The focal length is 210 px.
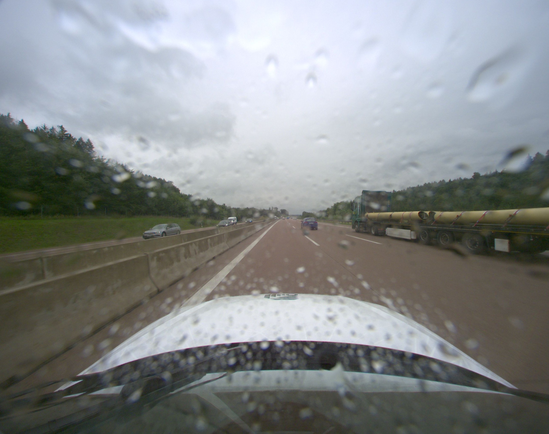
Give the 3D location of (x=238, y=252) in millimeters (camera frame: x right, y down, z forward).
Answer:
(-1762, 1627, 9168)

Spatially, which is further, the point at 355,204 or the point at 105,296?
the point at 355,204

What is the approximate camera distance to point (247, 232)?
16.7m

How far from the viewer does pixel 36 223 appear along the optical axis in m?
24.4

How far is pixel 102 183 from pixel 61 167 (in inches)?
245

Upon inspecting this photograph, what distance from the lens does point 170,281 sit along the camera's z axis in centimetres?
470

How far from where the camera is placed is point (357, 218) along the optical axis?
778 inches

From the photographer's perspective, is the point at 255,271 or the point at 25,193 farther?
the point at 25,193

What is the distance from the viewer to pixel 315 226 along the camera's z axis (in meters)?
22.7

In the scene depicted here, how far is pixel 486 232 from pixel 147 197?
195ft

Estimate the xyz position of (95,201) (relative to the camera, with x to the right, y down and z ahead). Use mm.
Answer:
(-32154, -2549, 36092)

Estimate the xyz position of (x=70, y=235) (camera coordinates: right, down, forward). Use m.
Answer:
(-25.65, 2.40, 25.37)

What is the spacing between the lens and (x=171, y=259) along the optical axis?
517 cm

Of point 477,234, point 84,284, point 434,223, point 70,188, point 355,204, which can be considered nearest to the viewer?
point 84,284

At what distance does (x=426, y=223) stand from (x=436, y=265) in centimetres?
539

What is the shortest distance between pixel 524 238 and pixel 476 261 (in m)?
1.40

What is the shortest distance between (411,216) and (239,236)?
10.5 metres

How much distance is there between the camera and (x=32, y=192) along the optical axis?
91.9ft

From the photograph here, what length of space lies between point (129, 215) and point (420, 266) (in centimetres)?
5143

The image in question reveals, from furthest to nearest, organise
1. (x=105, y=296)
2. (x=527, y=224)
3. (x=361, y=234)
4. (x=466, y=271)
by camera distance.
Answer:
(x=361, y=234)
(x=527, y=224)
(x=466, y=271)
(x=105, y=296)

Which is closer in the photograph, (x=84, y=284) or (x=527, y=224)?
(x=84, y=284)

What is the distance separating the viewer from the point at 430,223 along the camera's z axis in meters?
10.9

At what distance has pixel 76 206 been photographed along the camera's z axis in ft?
108
